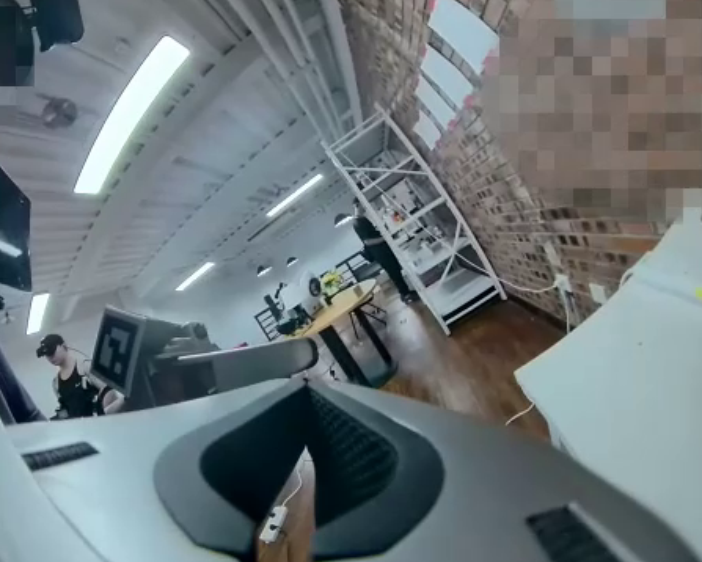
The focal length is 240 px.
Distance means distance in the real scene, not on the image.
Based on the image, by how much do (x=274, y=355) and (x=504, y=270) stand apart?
1902mm

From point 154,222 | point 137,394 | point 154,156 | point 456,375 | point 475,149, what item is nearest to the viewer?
point 137,394

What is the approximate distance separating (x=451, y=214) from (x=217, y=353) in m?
2.182

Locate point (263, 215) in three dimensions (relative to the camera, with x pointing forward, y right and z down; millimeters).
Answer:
(3893, -1542, -1152)

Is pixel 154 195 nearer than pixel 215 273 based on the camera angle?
Yes

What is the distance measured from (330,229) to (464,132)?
10.452ft

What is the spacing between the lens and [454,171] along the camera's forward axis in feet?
4.744

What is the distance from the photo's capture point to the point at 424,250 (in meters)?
1.985

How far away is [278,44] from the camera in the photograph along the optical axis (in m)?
1.146

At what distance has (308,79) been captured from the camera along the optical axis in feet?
5.374

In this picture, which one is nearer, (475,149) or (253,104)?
(475,149)

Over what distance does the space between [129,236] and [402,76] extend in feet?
12.037

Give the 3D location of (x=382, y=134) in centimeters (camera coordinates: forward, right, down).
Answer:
(206.8, 34.6, -140.6)

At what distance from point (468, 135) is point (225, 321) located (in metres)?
4.372

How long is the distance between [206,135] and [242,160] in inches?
32.61

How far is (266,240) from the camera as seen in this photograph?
13.077 feet

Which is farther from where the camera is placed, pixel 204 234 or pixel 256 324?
pixel 256 324

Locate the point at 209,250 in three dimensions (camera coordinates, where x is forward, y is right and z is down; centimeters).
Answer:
(383.8, -258.0, -53.3)

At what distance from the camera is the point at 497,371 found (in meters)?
1.293

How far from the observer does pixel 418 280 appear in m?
1.924

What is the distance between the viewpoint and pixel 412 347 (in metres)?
2.131

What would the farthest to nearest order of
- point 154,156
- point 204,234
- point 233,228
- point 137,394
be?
point 233,228, point 204,234, point 154,156, point 137,394

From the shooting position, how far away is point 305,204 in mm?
3943
